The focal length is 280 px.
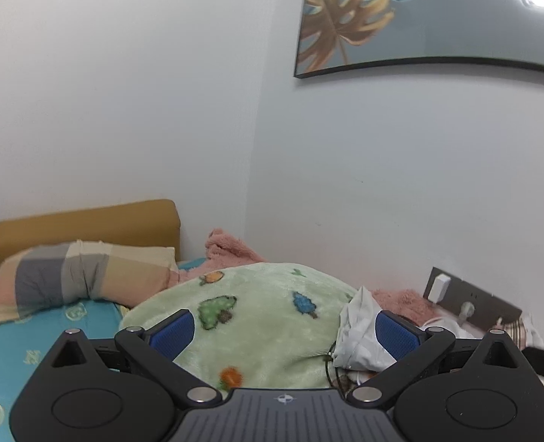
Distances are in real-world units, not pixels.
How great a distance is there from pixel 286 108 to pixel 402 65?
1.768 ft

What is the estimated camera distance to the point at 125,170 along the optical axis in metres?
1.065

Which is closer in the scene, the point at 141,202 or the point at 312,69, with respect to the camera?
the point at 312,69

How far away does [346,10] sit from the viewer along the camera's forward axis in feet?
2.380

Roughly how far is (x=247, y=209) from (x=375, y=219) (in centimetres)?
74.4

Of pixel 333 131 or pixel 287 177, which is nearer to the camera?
pixel 333 131

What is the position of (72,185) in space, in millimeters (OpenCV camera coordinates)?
(-825, -166, 950)

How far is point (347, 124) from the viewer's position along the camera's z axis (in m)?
0.830

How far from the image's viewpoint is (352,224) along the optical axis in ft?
2.745

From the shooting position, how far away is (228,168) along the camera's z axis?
1307mm

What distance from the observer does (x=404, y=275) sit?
67.9cm

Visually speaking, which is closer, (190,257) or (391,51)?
(391,51)

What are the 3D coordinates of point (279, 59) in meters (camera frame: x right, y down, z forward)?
(0.025, -0.727, 1.118)

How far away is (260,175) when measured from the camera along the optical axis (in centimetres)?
127.5

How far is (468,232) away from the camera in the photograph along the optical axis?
528 mm

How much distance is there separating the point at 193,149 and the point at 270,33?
0.692 metres

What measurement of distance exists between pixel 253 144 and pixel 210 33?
0.592m
